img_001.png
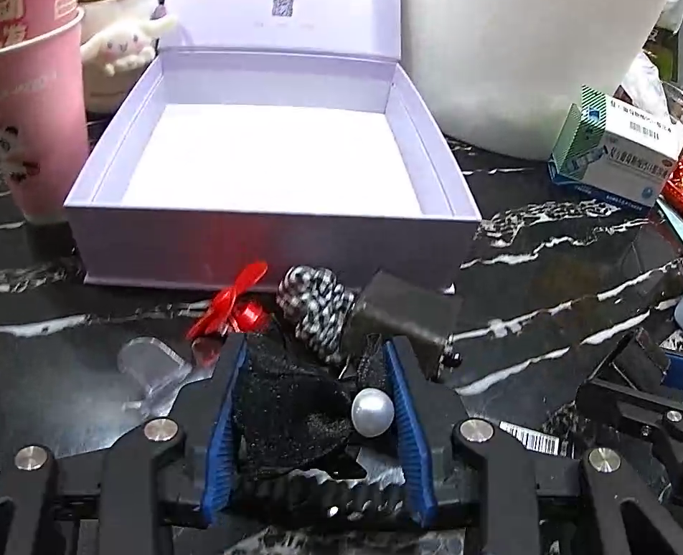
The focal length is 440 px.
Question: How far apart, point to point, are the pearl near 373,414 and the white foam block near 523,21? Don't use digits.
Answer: fourteen inches

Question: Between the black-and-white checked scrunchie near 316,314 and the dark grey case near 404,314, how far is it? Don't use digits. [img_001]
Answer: two inches

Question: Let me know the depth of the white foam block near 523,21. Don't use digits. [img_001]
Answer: twelve inches

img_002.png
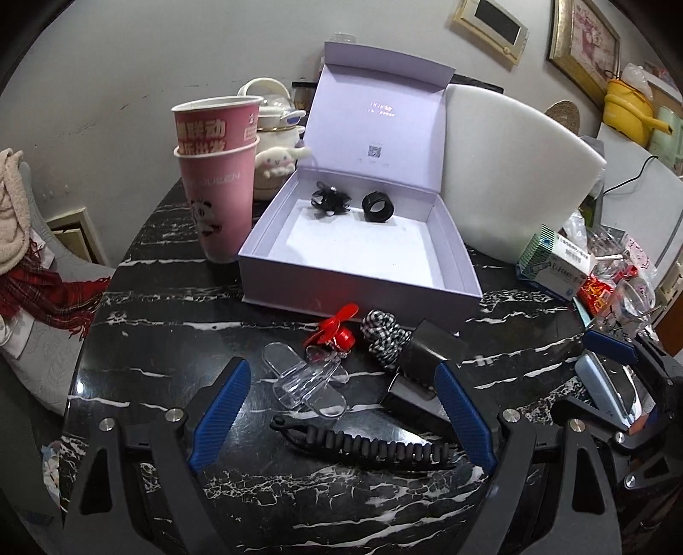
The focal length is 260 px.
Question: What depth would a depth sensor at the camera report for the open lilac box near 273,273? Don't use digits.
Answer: nine inches

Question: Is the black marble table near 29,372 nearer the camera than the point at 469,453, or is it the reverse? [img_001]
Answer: the point at 469,453

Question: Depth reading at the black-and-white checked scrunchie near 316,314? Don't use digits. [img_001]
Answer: eight inches

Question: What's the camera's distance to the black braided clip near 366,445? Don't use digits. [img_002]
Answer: six inches

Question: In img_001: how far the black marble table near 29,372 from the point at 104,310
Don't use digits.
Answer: two inches

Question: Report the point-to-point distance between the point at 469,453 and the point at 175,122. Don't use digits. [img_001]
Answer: fourteen inches

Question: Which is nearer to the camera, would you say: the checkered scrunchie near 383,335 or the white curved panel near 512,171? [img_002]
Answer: the checkered scrunchie

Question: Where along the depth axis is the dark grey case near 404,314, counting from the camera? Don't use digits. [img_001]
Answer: seven inches

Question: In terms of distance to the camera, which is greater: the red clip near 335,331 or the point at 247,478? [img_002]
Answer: the red clip near 335,331

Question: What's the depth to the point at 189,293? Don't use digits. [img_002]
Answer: ten inches

